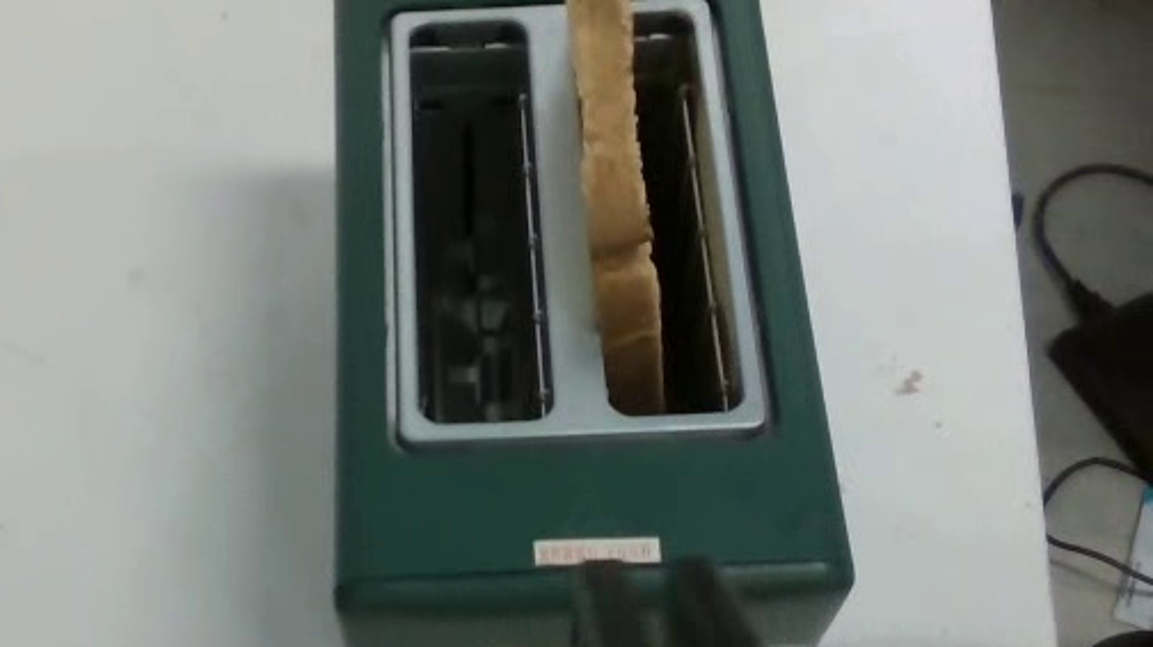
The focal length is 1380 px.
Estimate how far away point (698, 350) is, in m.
0.40
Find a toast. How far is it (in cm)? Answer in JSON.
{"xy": [618, 200], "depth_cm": 33.6}
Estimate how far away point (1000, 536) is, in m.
0.50
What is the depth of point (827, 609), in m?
0.34
